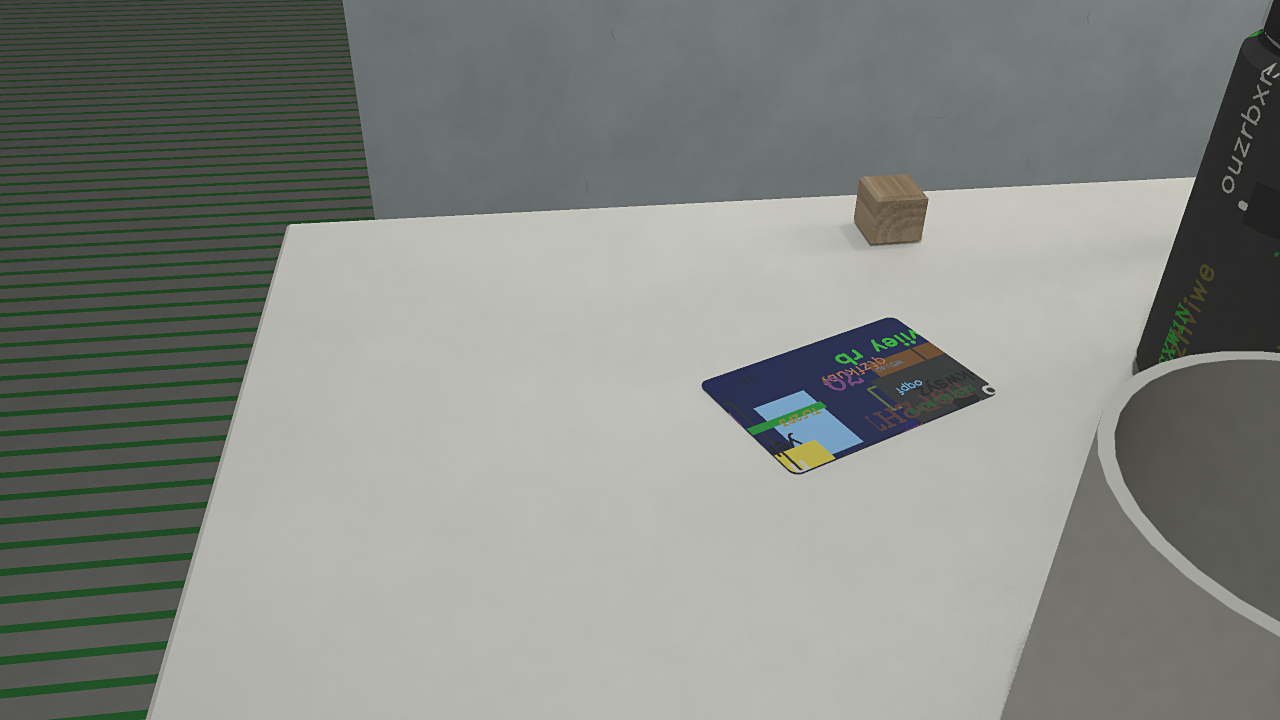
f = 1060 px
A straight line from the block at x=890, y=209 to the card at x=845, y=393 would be 11.0 cm long.
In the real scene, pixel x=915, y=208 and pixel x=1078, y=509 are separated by 24.9 cm, point to point.
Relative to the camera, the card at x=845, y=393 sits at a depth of 35.4 cm.
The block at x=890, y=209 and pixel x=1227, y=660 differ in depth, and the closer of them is pixel x=1227, y=660.
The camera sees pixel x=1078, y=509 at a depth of 20.1 cm.
